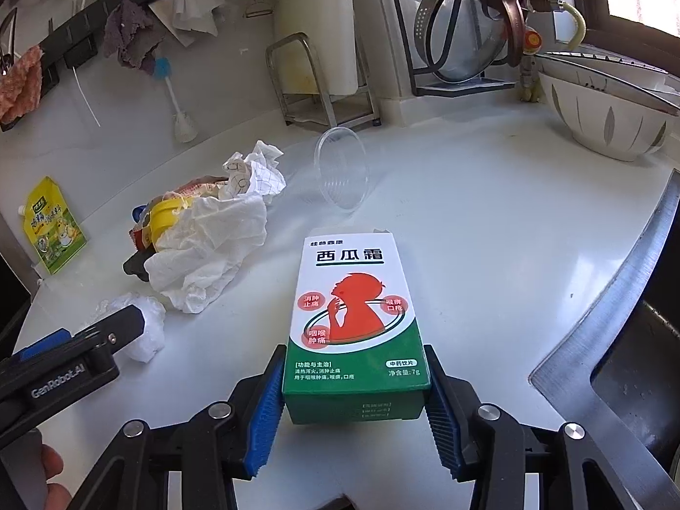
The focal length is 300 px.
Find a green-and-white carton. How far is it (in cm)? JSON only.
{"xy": [356, 358], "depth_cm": 10.4}
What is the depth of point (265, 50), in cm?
42.5
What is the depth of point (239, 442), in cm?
6.7
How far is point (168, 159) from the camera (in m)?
0.466
